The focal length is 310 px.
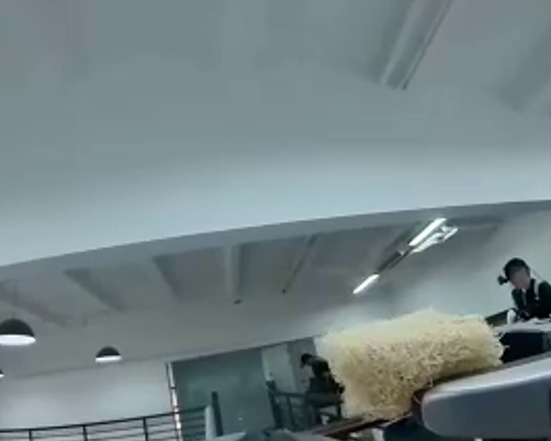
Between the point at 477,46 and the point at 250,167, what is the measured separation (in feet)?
8.48

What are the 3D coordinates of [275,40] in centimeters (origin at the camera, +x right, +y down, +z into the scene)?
(0.6, -147.5, 247.9)

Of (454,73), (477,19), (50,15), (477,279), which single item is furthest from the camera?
(477,279)

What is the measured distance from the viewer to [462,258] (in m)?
5.82

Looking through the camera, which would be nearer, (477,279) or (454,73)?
(454,73)

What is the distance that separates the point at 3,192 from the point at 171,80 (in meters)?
1.49

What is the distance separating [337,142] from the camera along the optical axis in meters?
2.33

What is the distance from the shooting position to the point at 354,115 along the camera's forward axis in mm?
2496

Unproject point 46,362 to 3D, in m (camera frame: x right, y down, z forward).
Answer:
(-4.899, 2.855, 5.311)

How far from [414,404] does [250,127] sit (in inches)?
89.78

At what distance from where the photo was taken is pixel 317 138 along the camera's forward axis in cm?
231.5

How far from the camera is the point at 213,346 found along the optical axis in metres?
6.05

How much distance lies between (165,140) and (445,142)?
2.25 meters

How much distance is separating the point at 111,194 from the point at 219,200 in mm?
690

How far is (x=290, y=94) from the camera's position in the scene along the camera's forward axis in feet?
8.16

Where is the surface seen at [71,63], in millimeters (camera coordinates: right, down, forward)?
(-1609, -1329, 2222)

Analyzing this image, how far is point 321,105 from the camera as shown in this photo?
2.49 meters

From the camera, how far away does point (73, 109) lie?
215.7 centimetres

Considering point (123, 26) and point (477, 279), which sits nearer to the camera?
point (123, 26)

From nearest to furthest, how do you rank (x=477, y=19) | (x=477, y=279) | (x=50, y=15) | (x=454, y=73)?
(x=50, y=15) < (x=477, y=19) < (x=454, y=73) < (x=477, y=279)

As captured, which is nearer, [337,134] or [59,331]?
[337,134]

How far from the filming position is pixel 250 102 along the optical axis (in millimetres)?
2383

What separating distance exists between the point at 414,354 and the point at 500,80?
159.80 inches
